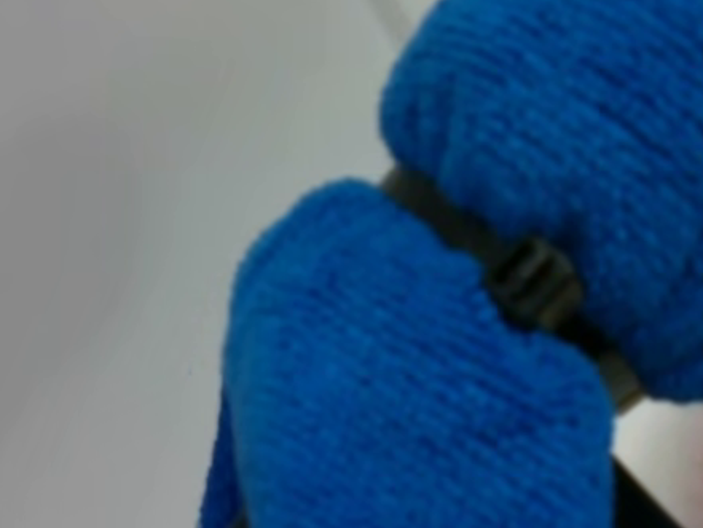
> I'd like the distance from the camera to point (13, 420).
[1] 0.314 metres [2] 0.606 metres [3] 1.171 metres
[1] 0.314 metres
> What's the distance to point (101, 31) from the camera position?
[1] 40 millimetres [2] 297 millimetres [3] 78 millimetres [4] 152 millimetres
[2] 297 millimetres
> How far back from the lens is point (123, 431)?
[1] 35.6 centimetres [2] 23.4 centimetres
[1] 35.6 centimetres
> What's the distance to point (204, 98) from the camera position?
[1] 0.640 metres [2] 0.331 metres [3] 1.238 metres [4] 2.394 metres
[2] 0.331 metres
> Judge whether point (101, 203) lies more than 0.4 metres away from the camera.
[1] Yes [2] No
[2] No
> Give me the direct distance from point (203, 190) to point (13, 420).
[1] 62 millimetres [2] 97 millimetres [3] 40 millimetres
[2] 97 millimetres
